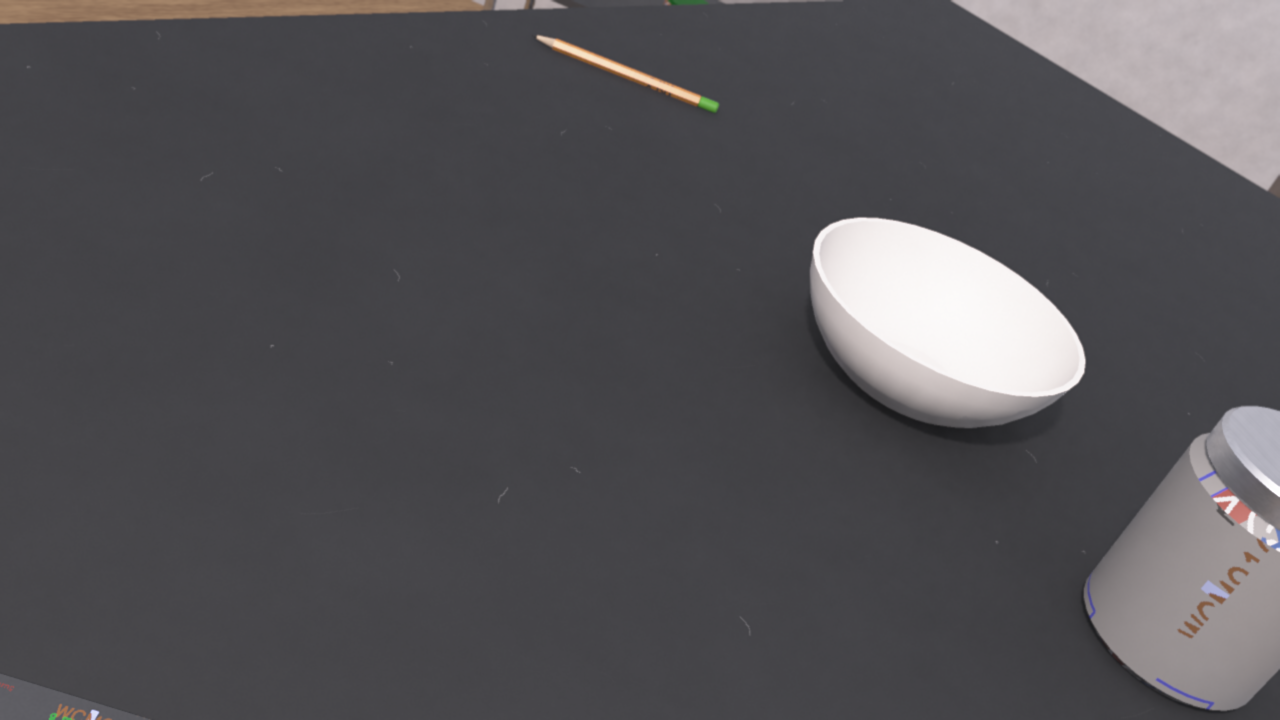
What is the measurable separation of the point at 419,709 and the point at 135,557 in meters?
0.11

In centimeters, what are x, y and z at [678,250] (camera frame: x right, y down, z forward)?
(2.2, -6.2, 69.9)

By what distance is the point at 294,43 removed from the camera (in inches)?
29.45

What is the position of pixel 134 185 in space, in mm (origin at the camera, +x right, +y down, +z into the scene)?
(-239, -82, 578)

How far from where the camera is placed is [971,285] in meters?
0.70

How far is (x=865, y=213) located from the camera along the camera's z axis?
0.82 meters

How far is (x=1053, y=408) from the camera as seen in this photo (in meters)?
0.69

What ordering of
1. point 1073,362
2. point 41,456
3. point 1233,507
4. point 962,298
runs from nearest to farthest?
point 41,456, point 1233,507, point 1073,362, point 962,298

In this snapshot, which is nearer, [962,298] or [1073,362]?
[1073,362]

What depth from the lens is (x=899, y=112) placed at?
3.284 ft

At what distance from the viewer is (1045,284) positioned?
2.710 ft

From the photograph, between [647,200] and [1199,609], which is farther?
[647,200]

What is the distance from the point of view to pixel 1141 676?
0.52 meters

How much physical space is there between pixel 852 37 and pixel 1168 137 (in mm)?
338

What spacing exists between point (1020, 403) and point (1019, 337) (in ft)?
0.34

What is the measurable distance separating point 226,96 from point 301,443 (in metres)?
0.28

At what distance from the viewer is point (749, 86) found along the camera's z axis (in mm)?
938
